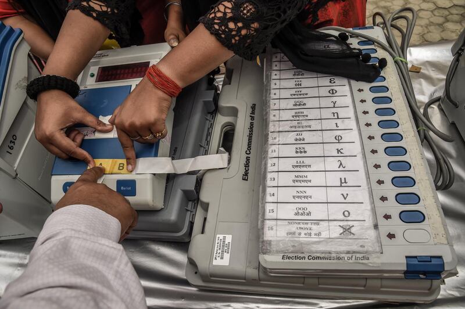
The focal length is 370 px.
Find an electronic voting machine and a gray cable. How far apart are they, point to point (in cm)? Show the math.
Electronic voting machine: at (321, 189), depth ≈ 46.8 cm
Gray cable: at (407, 86), depth ≈ 58.5 cm
Offset in the image plane ≈ 22.5 cm
Depth offset = 58.5 − 46.8 = 11.7 cm
Straight-line distance = √(offset in the image plane² + depth offset²) = √(22.5² + 11.7²) = 25.4 cm
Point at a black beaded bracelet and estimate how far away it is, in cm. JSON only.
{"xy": [51, 85], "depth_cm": 54.2}
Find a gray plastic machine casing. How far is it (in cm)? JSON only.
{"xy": [244, 227], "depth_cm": 50.0}
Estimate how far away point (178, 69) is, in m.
0.484
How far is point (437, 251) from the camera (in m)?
0.418
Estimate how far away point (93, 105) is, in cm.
59.0
